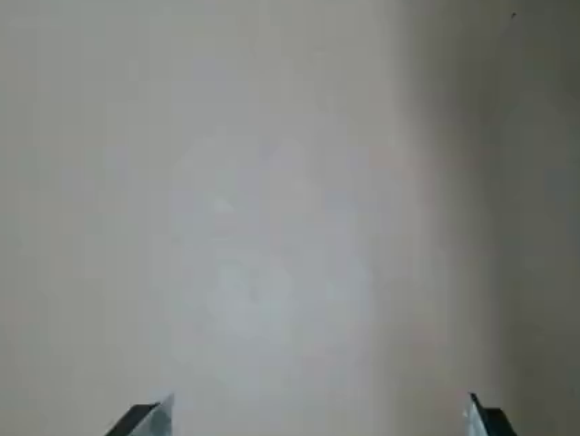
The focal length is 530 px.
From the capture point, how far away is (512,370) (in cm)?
56.6

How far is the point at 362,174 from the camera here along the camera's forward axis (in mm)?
551

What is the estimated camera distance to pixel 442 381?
0.580 m

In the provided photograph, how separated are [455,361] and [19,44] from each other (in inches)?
22.27

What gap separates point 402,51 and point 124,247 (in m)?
0.359

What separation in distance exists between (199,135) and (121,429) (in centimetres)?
46.2

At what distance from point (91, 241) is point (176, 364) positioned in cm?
16.5

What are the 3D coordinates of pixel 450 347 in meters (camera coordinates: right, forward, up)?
(0.178, 0.571, -0.144)

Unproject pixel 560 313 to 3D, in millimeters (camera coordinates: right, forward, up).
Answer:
(295, 548, -104)

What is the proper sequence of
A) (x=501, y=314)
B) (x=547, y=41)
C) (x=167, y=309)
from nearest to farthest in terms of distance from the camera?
(x=547, y=41) < (x=501, y=314) < (x=167, y=309)

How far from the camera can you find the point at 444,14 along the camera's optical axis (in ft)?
1.681

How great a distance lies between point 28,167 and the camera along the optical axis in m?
0.597

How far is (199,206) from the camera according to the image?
58.0cm

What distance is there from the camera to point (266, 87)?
549 mm

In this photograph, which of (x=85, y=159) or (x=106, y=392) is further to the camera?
(x=106, y=392)

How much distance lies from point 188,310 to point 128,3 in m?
0.322

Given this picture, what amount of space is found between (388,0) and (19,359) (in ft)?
1.862

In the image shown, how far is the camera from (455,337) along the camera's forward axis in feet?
1.865

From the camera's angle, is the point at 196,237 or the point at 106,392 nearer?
the point at 196,237

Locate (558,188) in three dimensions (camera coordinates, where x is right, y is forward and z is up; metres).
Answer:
(0.278, 0.525, 0.031)

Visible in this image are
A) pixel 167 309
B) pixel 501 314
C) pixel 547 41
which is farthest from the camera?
pixel 167 309

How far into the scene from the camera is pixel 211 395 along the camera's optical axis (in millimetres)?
620

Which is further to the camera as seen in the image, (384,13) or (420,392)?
(420,392)
